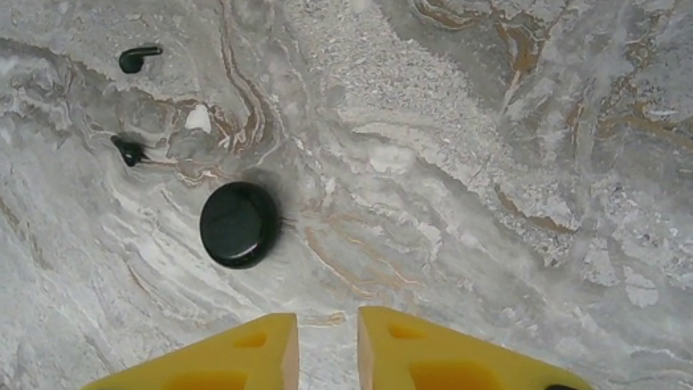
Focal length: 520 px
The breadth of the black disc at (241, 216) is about 5 cm.
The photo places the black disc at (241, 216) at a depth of 28 cm.
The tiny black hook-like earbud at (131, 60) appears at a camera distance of 36 cm.
